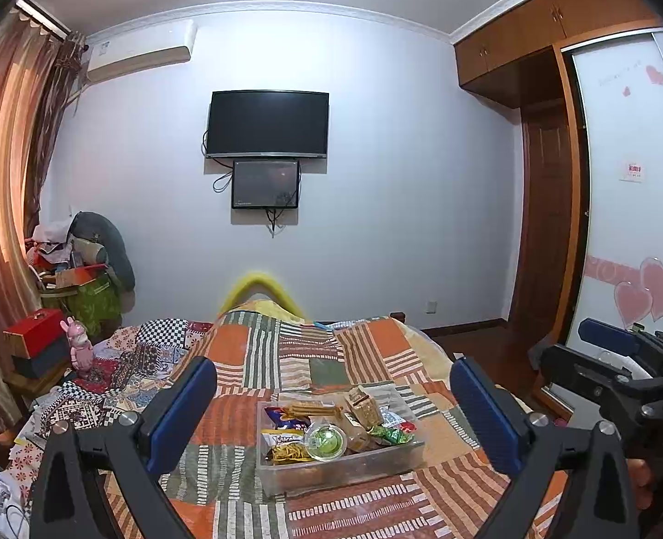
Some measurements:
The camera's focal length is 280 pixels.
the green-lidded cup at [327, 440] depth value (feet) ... 1
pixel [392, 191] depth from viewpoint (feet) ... 6
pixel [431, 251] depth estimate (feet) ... 7
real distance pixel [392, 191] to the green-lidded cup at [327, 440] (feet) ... 6
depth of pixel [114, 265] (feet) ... 5
